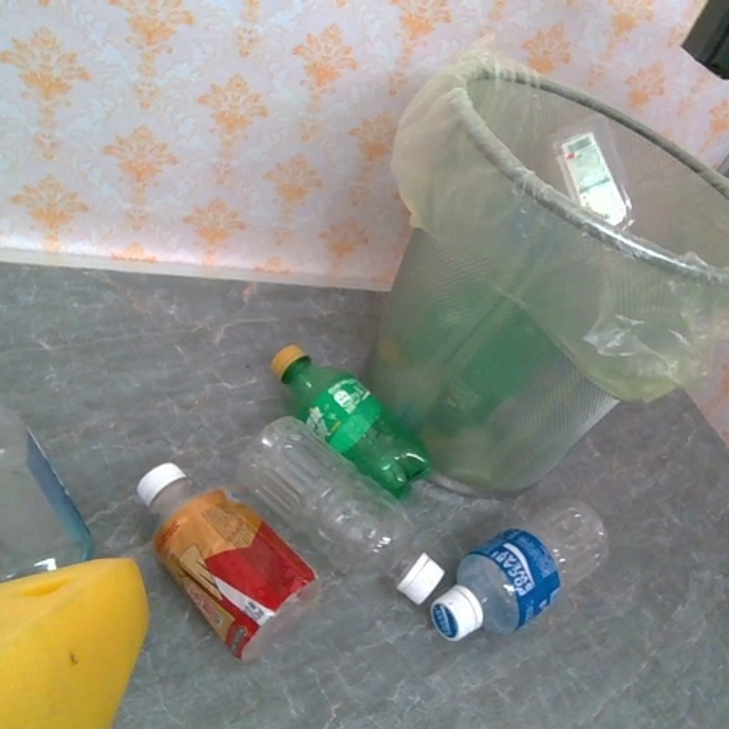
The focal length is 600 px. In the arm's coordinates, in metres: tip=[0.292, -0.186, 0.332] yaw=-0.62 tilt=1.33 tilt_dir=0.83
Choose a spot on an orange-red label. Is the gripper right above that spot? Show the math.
Orange-red label: pixel (233, 565)
Going straight down, the gripper lands: below the picture
Gap right in the picture ≈ -0.018 m
Gap up in the picture ≈ 0.138 m
Picture right, in the arm's axes = (cos(yaw), sin(yaw)) = (cos(-0.62), sin(-0.62)) = (0.814, -0.581)
Picture up, in the arm's axes = (-sin(yaw), cos(yaw)) = (0.581, 0.814)
Move = gap right * picture right + gap up * picture up = -0.018 * (0.814, -0.581) + 0.138 * (0.581, 0.814) = (0.066, 0.123) m
New position = tip + move = (0.292, -0.186) + (0.066, 0.123) = (0.358, -0.063) m
Distance to move = sqrt(0.066^2 + 0.123^2) = 0.140 m
Lined up (within 0.02 m)? 0.140 >= 0.02, so no
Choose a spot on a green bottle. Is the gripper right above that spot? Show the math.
Green bottle: pixel (340, 410)
Going straight down, the gripper lands: below the picture
Gap right in the picture ≈ 0.031 m
Gap up in the picture ≈ 0.283 m
Picture right, in the arm's axes = (cos(yaw), sin(yaw)) = (cos(-0.62), sin(-0.62)) = (0.814, -0.581)
Picture up, in the arm's axes = (-sin(yaw), cos(yaw)) = (0.581, 0.814)
Move = gap right * picture right + gap up * picture up = 0.031 * (0.814, -0.581) + 0.283 * (0.581, 0.814) = (0.190, 0.212) m
New position = tip + move = (0.292, -0.186) + (0.190, 0.212) = (0.482, 0.026) m
Distance to move = sqrt(0.190^2 + 0.212^2) = 0.285 m
Lined up (within 0.02 m)? 0.285 >= 0.02, so no
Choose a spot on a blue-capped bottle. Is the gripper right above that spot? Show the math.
Blue-capped bottle: pixel (511, 577)
Going straight down, the gripper lands: below the picture
Gap right in the picture ≈ 0.165 m
Gap up in the picture ≈ 0.166 m
Picture right, in the arm's axes = (cos(yaw), sin(yaw)) = (cos(-0.62), sin(-0.62)) = (0.814, -0.581)
Picture up, in the arm's axes = (-sin(yaw), cos(yaw)) = (0.581, 0.814)
Move = gap right * picture right + gap up * picture up = 0.165 * (0.814, -0.581) + 0.166 * (0.581, 0.814) = (0.231, 0.039) m
New position = tip + move = (0.292, -0.186) + (0.231, 0.039) = (0.523, -0.147) m
Distance to move = sqrt(0.231^2 + 0.039^2) = 0.234 m
Lined up (within 0.02 m)? 0.234 >= 0.02, so no
